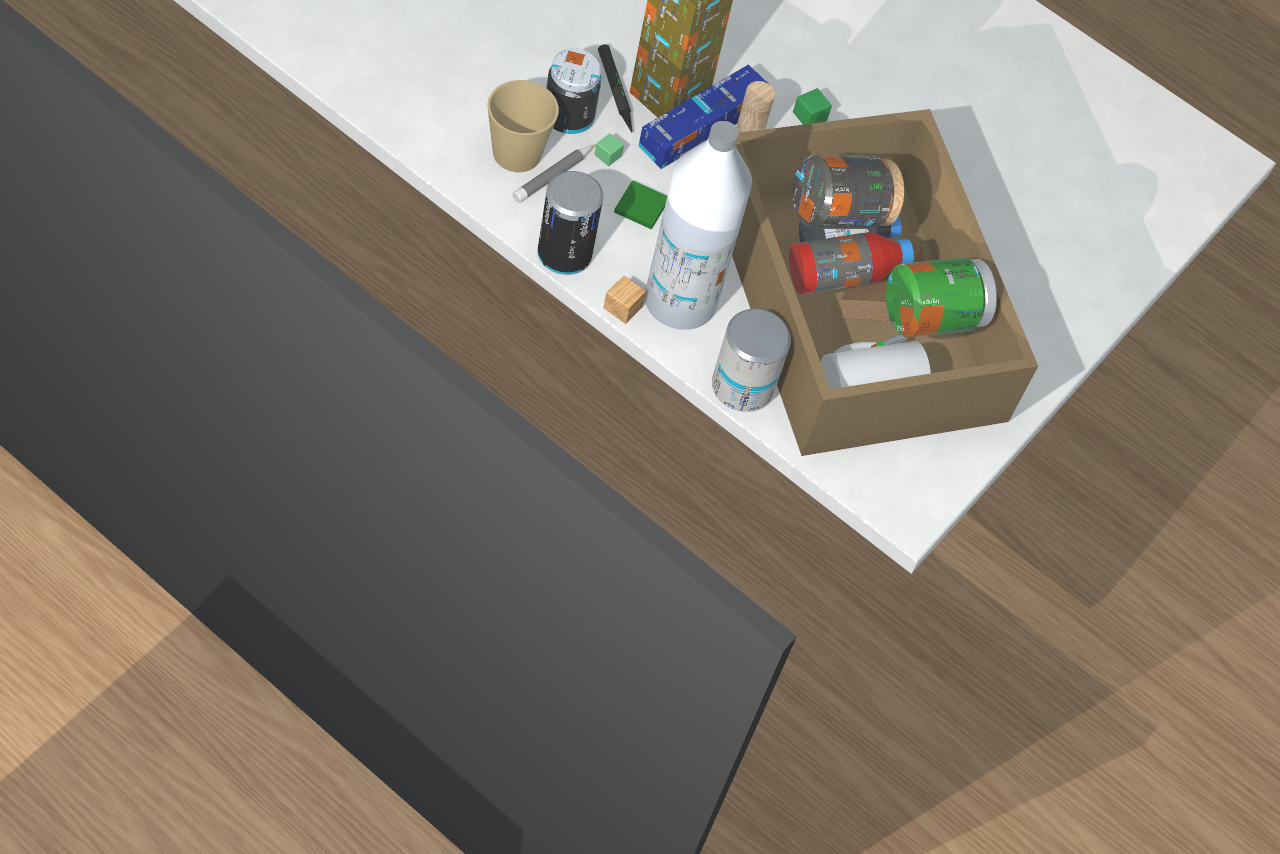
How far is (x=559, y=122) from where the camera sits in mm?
2582

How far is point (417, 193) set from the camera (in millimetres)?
3419

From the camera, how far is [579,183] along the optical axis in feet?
7.904

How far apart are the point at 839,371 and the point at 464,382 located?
56.6 centimetres

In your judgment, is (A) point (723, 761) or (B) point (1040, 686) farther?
(B) point (1040, 686)

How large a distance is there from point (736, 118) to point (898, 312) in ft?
1.284

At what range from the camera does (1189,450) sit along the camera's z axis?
3.355m

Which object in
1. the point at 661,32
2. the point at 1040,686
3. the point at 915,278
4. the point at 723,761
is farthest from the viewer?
the point at 1040,686

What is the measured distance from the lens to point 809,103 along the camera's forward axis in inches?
103.95

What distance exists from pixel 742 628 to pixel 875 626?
1246 millimetres

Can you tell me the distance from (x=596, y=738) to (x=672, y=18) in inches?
33.79

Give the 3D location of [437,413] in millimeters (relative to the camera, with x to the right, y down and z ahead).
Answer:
(-197, -13, 2033)

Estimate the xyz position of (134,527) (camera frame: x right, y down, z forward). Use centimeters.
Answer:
(-70.1, 13.9, 289.7)

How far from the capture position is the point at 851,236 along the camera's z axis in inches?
96.17

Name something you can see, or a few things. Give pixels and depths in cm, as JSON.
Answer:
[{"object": "jar", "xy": [575, 89], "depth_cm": 253.0}, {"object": "cup", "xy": [520, 123], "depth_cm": 257.4}]

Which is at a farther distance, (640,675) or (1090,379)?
(1090,379)

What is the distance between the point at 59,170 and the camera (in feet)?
7.460

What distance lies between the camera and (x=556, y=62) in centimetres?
253.8
